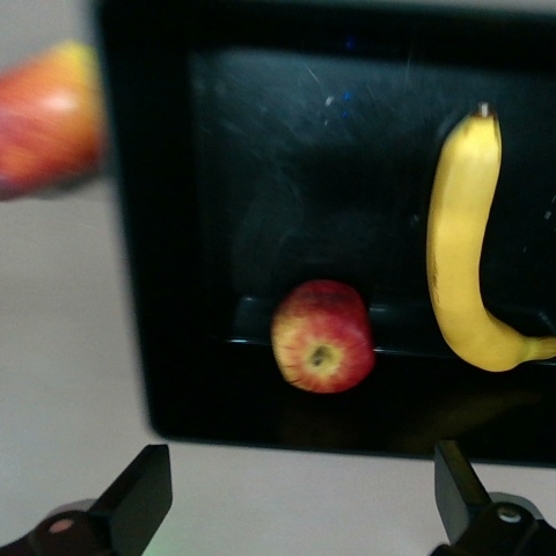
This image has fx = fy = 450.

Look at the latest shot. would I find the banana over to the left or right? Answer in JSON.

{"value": "right"}

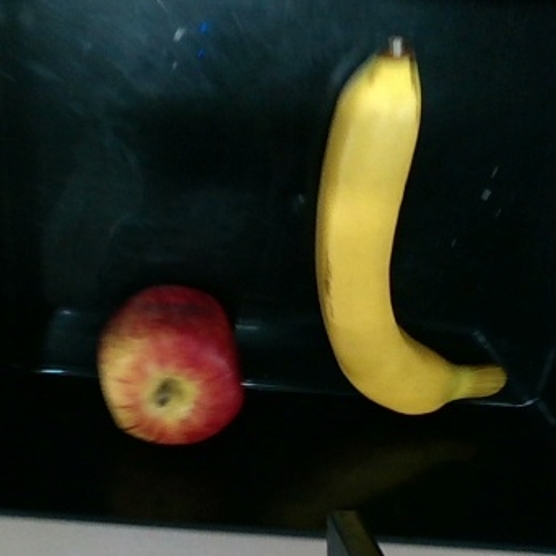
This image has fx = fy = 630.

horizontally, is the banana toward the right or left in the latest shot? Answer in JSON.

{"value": "right"}

